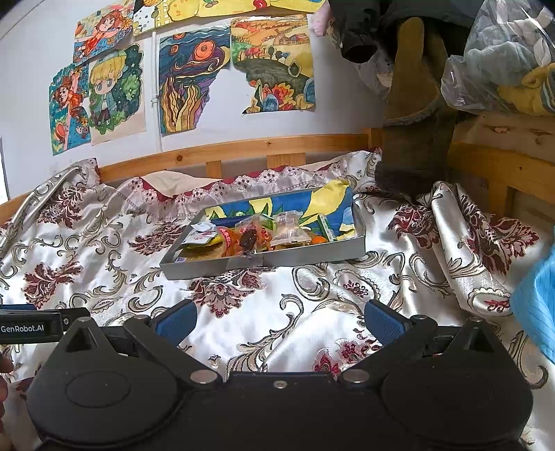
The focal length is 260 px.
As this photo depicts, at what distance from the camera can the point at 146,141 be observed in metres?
0.76

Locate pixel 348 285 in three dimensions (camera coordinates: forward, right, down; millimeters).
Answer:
(350, 93, 63)

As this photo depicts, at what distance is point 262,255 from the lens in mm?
376

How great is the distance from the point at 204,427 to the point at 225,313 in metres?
0.28

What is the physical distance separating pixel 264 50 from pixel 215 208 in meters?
0.55

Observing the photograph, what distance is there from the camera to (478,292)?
0.620ft

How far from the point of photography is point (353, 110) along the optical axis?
2.484 feet

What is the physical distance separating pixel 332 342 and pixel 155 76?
91.8 cm

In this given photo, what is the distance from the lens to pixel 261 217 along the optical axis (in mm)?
458

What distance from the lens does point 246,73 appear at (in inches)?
27.61

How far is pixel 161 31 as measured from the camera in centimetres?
60.9

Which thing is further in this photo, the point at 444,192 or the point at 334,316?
the point at 444,192

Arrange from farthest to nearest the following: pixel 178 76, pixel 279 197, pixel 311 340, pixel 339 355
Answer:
pixel 178 76, pixel 279 197, pixel 311 340, pixel 339 355

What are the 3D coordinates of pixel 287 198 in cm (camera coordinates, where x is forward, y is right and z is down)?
(59.0, 1.6, -9.3)

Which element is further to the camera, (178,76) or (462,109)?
(178,76)

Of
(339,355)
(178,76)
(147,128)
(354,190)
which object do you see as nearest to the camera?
(339,355)

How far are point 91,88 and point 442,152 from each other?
3.657 ft

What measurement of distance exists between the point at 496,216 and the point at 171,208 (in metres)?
0.76

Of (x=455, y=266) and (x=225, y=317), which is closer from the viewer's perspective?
(x=455, y=266)

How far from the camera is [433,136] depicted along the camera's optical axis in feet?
1.19

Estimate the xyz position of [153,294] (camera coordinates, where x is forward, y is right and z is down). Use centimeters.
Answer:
(34.1, -18.6, 7.9)

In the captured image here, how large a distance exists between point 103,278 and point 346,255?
44.9 centimetres

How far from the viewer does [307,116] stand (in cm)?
76.5
